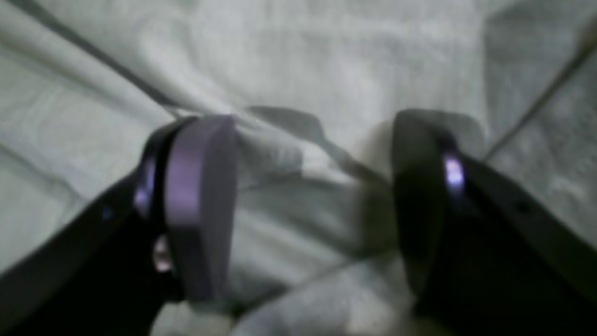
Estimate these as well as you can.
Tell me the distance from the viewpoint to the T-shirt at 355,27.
around 0.139 metres
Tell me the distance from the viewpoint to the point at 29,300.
around 0.060 metres
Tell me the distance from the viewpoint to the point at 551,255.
around 0.063 metres
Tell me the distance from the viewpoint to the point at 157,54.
around 0.149 metres
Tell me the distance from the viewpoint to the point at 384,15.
around 0.138 metres
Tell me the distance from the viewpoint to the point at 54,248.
around 0.071 metres
